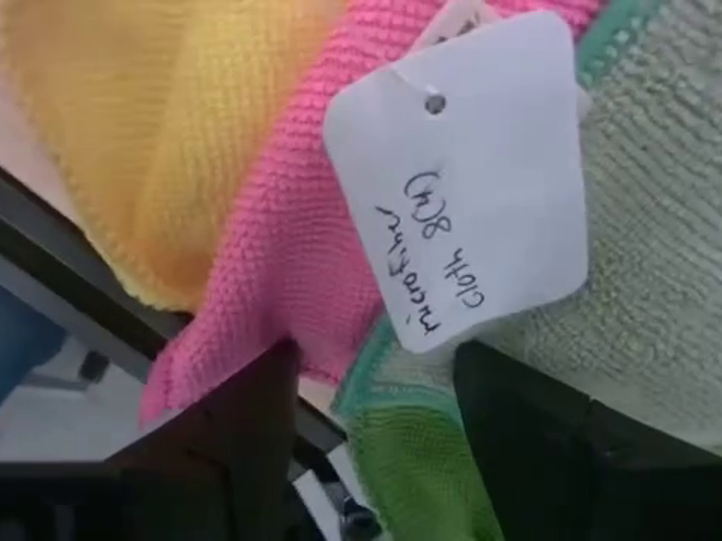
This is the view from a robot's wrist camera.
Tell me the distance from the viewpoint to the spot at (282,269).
Around 0.082 m
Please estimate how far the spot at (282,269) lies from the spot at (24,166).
Around 0.051 m
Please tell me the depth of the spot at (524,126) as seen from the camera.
Around 0.067 m
